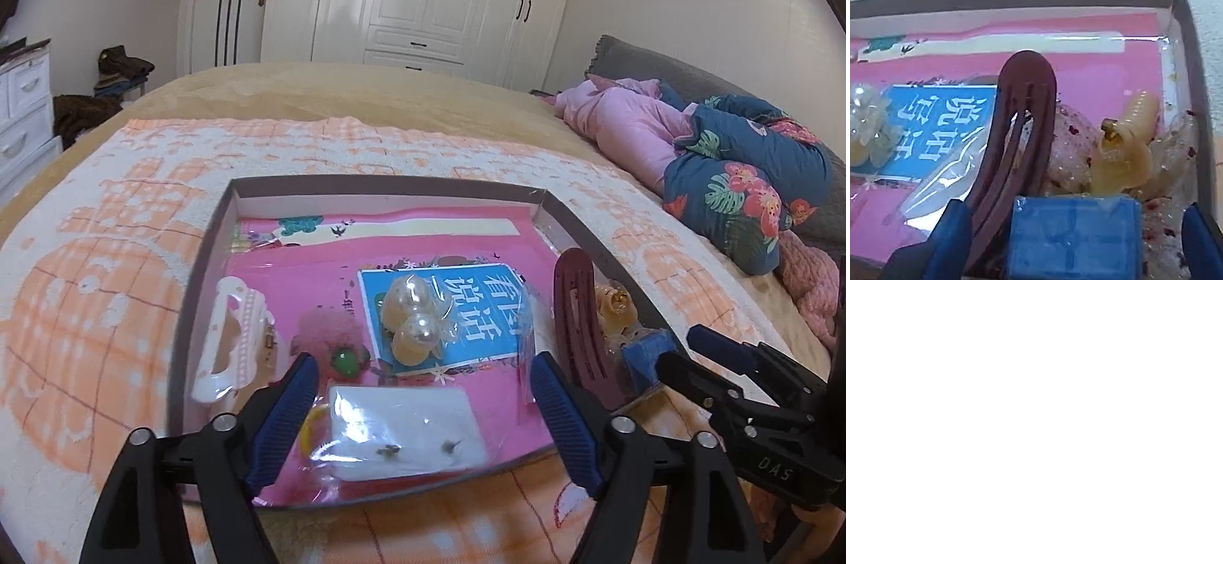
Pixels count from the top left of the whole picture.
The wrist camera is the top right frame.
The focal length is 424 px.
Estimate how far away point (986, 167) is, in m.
0.18
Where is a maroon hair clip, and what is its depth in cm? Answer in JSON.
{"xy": [1012, 135], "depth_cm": 18.1}
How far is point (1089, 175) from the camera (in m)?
0.17
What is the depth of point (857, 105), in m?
0.21
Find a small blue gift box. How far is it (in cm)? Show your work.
Position in the image: (1074, 248)
Edges: (1008, 240), (1142, 242)
Size in the image = sqrt((1142 - 1008)^2 + (242 - 240)^2) = 134 px
Physical size ≈ 4.3 cm
Distance = focal length * physical size / size in the image = 424 * 4.3 / 134 = 13.6 cm
